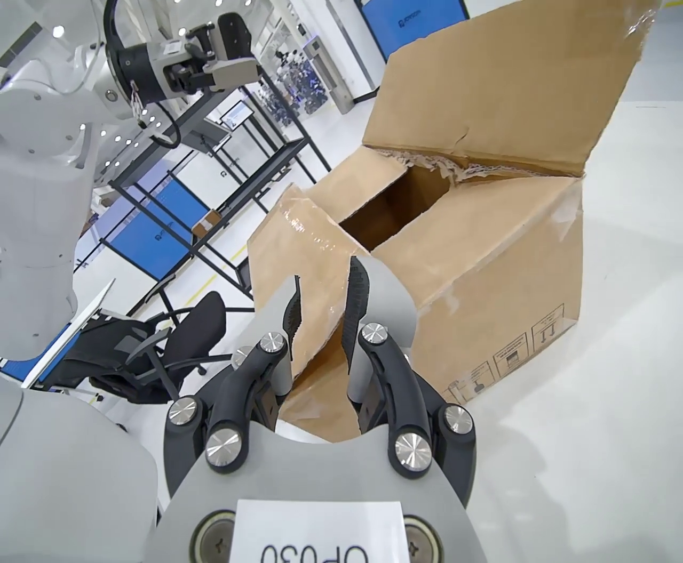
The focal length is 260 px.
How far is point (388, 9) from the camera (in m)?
2.803
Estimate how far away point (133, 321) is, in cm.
135.6
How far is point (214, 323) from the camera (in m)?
1.196
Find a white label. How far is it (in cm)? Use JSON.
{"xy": [271, 530], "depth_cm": 4.6}
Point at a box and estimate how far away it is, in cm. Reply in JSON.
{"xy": [212, 217], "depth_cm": 130.0}
